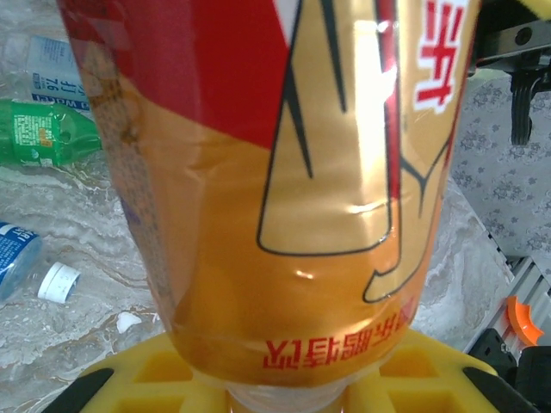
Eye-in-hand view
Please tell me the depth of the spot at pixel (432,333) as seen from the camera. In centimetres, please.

48.6 centimetres.

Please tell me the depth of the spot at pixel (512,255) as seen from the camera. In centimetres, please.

68.4 centimetres.

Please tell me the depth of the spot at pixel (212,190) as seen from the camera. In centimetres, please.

4.8 centimetres.

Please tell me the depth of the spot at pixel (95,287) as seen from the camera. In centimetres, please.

32.6 centimetres.

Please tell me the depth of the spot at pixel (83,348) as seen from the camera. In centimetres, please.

30.5 centimetres.

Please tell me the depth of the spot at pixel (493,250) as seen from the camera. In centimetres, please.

61.5 centimetres.

